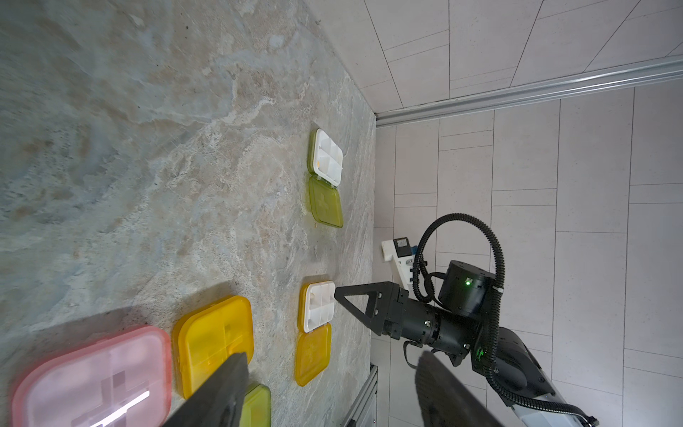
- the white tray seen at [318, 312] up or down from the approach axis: down
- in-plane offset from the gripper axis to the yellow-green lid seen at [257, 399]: left: 7.9 centimetres; down: 18.3 centimetres
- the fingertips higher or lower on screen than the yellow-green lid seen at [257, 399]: higher
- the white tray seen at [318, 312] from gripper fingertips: 31.1 centimetres
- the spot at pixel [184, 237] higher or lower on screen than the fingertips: higher
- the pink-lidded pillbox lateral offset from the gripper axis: left: 14.3 centimetres
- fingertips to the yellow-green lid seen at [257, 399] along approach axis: 8.6 centimetres
